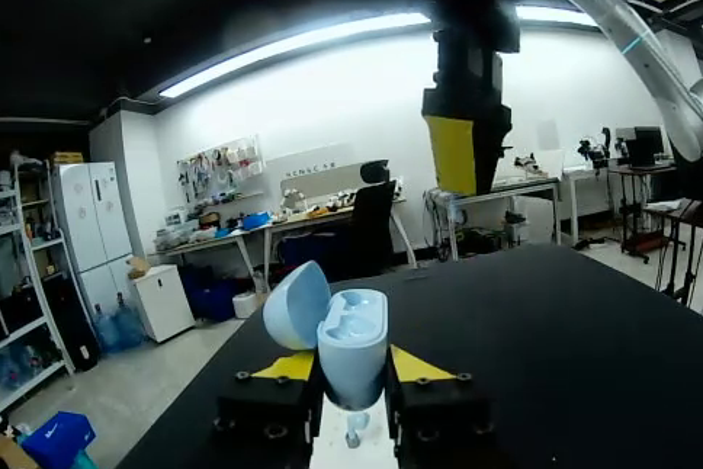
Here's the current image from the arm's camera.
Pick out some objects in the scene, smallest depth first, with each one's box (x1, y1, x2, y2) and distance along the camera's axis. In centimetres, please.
blue water bottle: [93, 303, 121, 354], 201.3 cm
blue water bottle: [113, 292, 145, 348], 214.3 cm
black office chair: [341, 180, 395, 279], 220.2 cm
white cabinet: [131, 266, 195, 341], 222.4 cm
white cabinet: [89, 163, 131, 261], 249.4 cm

